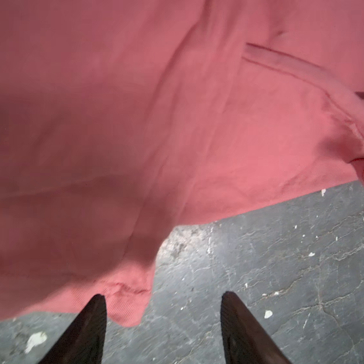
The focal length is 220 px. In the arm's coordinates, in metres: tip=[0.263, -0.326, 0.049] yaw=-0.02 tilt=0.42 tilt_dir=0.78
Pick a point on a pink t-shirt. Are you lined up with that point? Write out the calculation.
Pink t-shirt: at (89, 134)
Spot straight below the gripper: (147, 275)
Gap right in the image ≈ -0.026 m
Gap up in the image ≈ 0.070 m
Image right, in the arm's axes = (cos(yaw), sin(yaw)) = (cos(-0.02), sin(-0.02)) = (1.000, -0.020)
Image up, in the arm's axes = (-sin(yaw), cos(yaw)) = (0.020, 1.000)
Move = gap right * image right + gap up * image up = -0.026 * (1.000, -0.020) + 0.070 * (0.020, 1.000) = (-0.025, 0.071) m
New position = tip + move = (0.263, -0.326) + (-0.025, 0.071) = (0.238, -0.255) m
Distance to move = sqrt((-0.025)^2 + 0.071^2) = 0.075 m
Lined up (within 0.02 m)? 0.075 >= 0.02, so no
